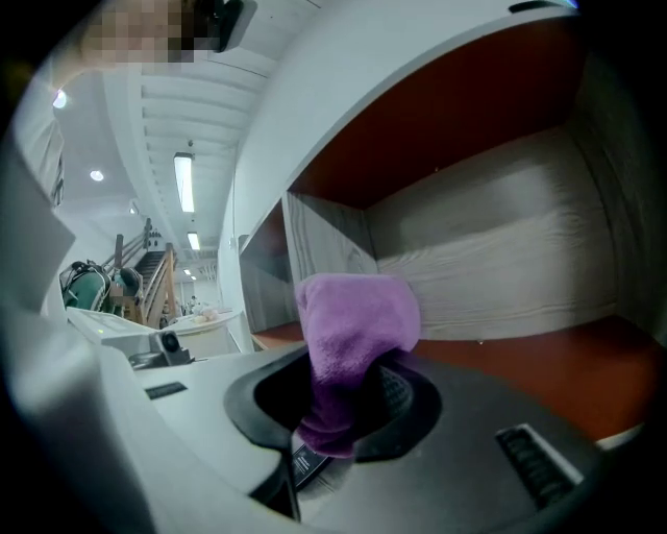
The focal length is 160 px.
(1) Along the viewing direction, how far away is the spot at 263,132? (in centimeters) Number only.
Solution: 66.5
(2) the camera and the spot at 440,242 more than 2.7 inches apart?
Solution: yes
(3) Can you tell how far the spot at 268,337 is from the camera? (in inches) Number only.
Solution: 12.8
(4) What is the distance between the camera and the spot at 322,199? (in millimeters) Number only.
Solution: 188
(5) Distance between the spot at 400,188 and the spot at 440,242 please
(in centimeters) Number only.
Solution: 8.9
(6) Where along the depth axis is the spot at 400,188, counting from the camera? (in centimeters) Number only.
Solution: 19.2
